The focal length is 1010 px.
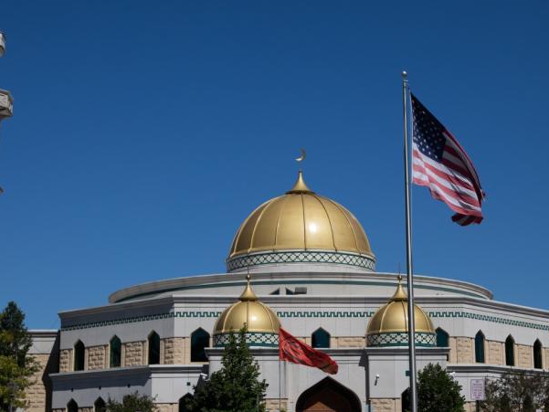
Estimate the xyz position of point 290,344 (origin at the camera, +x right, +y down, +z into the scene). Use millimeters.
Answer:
(651, 5813, 42239)

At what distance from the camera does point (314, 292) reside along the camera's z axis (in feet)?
189

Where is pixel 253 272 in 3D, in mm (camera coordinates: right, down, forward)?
(-1248, 3973, 60173)

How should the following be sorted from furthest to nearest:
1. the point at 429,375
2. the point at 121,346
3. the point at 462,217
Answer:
the point at 121,346, the point at 429,375, the point at 462,217

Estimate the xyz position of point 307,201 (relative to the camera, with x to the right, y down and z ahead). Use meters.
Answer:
(2.08, -0.29, 63.86)

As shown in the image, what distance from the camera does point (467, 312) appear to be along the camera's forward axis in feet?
180

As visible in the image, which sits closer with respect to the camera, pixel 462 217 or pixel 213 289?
pixel 462 217

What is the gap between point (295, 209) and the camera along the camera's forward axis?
207 feet

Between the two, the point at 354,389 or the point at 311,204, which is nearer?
the point at 354,389

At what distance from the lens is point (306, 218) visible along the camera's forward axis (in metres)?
62.3

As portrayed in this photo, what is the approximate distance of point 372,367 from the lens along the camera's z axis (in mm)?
49801

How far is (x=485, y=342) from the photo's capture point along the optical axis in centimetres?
5551

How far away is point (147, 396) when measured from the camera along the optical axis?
171ft

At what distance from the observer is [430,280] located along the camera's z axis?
196 ft

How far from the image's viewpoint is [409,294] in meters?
27.6

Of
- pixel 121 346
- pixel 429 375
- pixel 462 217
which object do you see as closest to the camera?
pixel 462 217

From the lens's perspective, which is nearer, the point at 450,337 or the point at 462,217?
the point at 462,217

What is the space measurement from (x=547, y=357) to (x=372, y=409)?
15678mm

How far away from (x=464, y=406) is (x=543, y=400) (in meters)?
3.94

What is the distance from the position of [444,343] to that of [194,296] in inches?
541

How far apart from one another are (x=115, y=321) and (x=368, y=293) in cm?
1446

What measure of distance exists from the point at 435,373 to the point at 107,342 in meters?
19.6

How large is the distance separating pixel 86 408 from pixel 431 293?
66.6 feet
